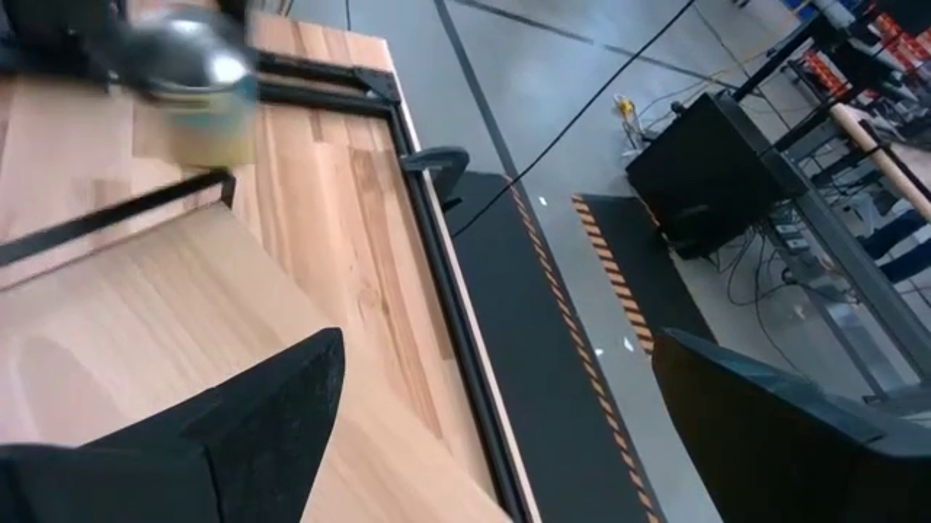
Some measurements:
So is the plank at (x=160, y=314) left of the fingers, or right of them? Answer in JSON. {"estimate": "left"}
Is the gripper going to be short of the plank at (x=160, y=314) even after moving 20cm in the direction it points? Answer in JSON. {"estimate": false}
